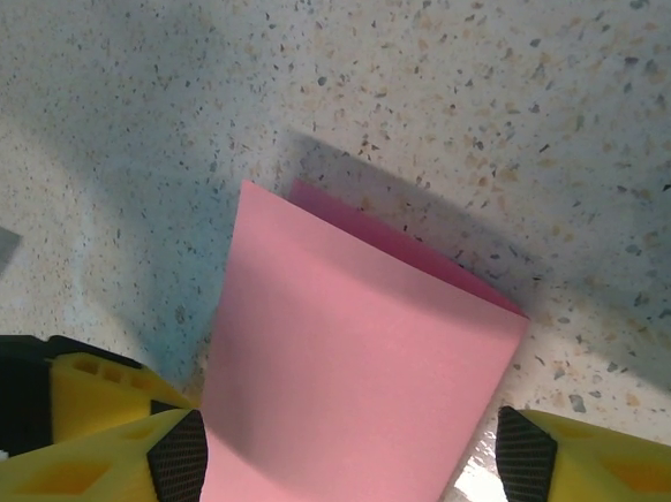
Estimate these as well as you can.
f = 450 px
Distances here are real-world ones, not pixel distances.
The segment joining point (236, 439) and point (494, 94) has a length of 16 cm.
Of point (643, 446) and point (46, 420), nearest the camera position is point (643, 446).
The z-distance from the camera to point (494, 94) is 12 cm.
